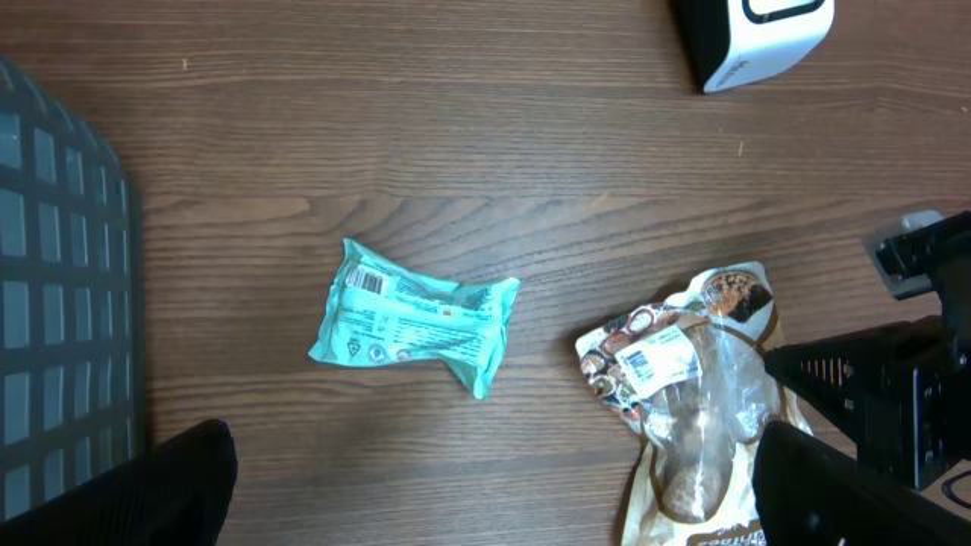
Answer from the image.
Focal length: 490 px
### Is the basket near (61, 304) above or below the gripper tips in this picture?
above

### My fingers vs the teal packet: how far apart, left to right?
4.9 cm left

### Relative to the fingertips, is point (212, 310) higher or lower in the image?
higher

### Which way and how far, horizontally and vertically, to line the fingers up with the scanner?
19.0 cm right, 7.5 cm up

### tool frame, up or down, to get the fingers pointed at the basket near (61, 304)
down

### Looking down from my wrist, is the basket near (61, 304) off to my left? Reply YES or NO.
YES

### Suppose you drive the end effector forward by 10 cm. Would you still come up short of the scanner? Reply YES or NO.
YES

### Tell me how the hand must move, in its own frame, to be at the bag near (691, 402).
15.1 cm right, 17.5 cm down, 21.6 cm forward

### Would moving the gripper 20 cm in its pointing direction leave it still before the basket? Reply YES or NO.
NO

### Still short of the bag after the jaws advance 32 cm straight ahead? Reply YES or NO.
NO

